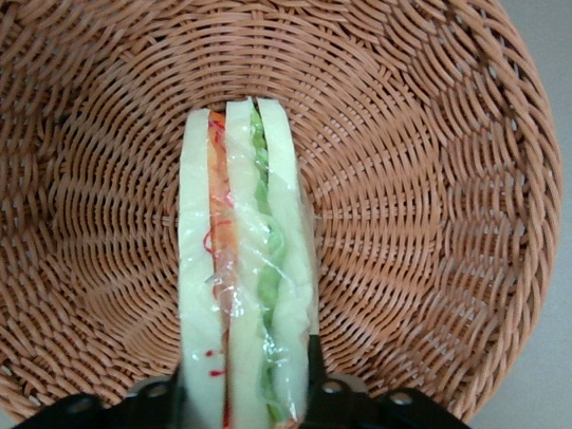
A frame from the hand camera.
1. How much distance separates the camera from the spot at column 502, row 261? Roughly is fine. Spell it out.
nineteen centimetres
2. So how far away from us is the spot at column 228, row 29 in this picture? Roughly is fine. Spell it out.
twenty-one centimetres
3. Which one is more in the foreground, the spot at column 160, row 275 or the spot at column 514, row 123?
the spot at column 514, row 123
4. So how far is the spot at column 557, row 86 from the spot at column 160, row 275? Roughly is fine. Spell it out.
twenty-four centimetres
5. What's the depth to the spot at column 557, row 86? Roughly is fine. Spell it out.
twenty-one centimetres
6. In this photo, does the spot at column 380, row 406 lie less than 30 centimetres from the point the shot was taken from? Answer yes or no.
yes
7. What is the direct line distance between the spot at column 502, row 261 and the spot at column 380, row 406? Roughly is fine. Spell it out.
eleven centimetres
